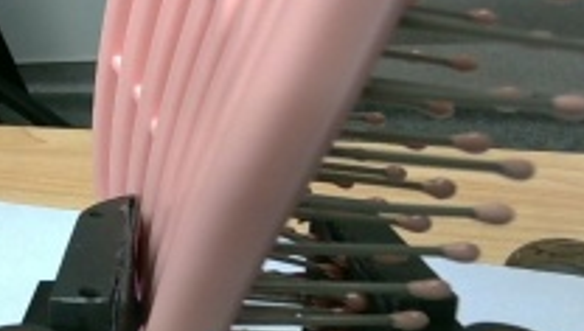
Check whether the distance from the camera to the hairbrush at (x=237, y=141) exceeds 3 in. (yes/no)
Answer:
No.
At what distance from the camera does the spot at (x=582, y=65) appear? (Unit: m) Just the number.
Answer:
1.432
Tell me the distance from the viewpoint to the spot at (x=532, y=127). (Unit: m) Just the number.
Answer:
1.322
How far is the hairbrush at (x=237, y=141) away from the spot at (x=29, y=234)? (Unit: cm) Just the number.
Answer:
31.5
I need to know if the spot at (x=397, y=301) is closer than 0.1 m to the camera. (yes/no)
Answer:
Yes.
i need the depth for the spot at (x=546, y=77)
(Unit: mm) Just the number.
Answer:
1424
